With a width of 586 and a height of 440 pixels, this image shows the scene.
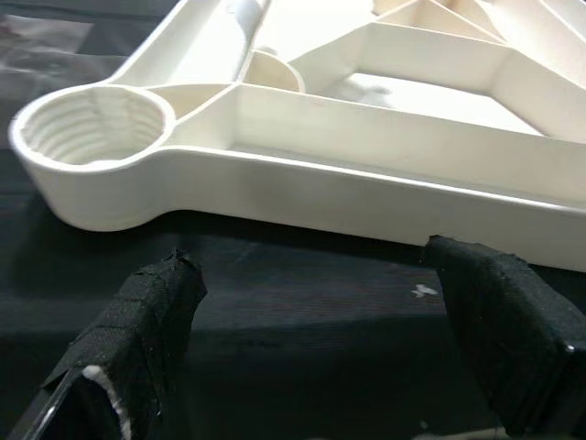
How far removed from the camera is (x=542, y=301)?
67 millimetres

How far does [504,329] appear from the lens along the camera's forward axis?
0.233ft

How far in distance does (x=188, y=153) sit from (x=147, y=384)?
0.082 meters

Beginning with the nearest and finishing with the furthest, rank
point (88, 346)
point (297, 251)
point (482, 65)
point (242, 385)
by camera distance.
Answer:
point (88, 346) → point (242, 385) → point (297, 251) → point (482, 65)

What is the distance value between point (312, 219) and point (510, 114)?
0.625 feet

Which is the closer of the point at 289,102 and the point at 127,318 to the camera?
the point at 127,318

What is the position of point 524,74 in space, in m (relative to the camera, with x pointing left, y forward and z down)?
(-0.153, 0.247, -0.099)

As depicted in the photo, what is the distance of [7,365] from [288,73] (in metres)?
0.172

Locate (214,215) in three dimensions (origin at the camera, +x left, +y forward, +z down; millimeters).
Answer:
(38, 170, -3)

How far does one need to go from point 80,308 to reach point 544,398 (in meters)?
0.142

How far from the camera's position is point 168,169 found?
0.447 feet

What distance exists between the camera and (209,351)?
13.8 cm

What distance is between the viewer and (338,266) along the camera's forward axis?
0.164 m

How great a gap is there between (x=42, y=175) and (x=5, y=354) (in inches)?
2.47

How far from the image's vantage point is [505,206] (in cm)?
13.7

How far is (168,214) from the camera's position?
0.166 meters

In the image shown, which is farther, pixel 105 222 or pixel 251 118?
pixel 251 118

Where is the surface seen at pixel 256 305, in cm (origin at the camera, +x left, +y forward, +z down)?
(1.6, 14.8, 3.4)

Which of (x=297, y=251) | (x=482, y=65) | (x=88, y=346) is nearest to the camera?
(x=88, y=346)

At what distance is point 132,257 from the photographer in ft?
0.493

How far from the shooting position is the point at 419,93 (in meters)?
0.261

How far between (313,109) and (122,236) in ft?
0.341

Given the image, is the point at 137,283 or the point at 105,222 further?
the point at 105,222
